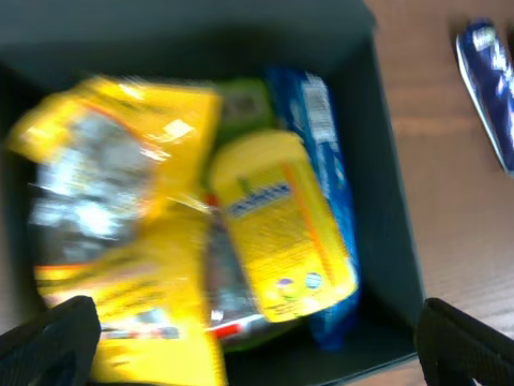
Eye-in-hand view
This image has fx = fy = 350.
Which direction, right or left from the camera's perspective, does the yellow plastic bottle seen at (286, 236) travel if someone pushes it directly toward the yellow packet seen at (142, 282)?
left

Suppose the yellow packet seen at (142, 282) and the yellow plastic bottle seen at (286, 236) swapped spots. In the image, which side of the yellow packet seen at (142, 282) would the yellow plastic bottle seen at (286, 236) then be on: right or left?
left

